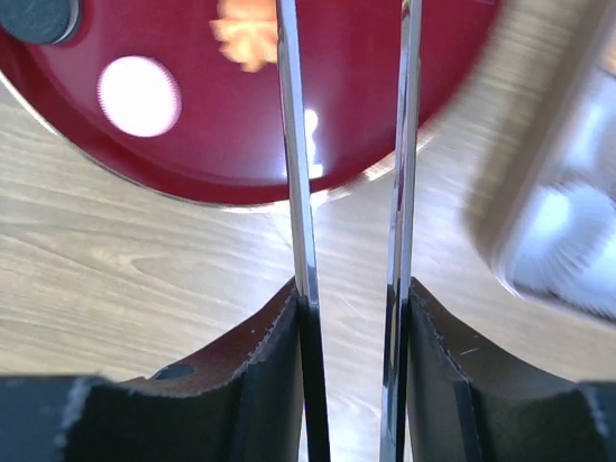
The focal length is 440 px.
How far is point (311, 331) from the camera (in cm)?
11.3
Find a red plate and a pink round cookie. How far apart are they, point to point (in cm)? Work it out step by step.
Red plate: at (219, 156), depth ~ 28.2 cm
Pink round cookie: at (139, 96), depth ~ 26.6 cm
Offset in the image plane ~ 5.5 cm
Depth offset = 28.2 - 26.6 = 1.6 cm
Straight-line distance = sqrt(offset in the image plane**2 + depth offset**2) = sqrt(5.5**2 + 1.6**2) = 5.7 cm
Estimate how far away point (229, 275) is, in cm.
31.2
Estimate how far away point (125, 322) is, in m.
0.326
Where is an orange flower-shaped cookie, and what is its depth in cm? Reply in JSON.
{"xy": [247, 27], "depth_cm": 25.2}
